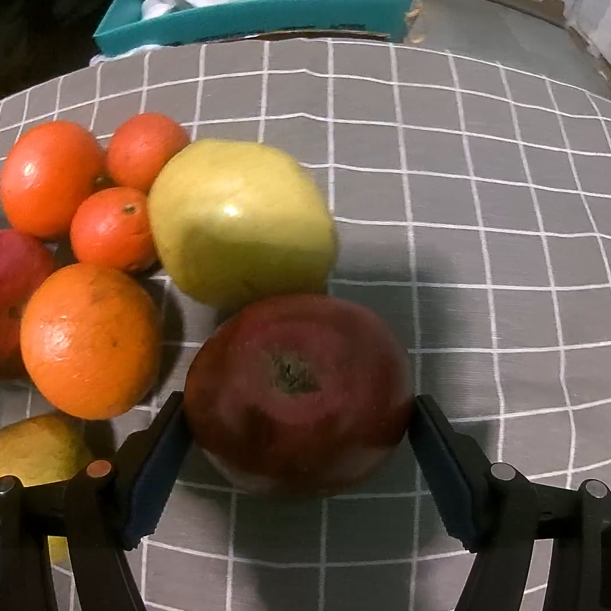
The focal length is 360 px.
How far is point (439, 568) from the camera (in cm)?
12.0
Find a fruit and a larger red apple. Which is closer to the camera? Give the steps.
Fruit: pixel (91, 337), depth ≈ 10.8 cm
Larger red apple: pixel (298, 394), depth ≈ 8.2 cm
Comparison: 8.2 < 10.8
Answer: larger red apple
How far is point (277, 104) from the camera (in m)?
0.18
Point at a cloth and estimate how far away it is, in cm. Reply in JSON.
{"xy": [506, 221], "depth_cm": 16.8}
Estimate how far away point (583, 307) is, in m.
0.15
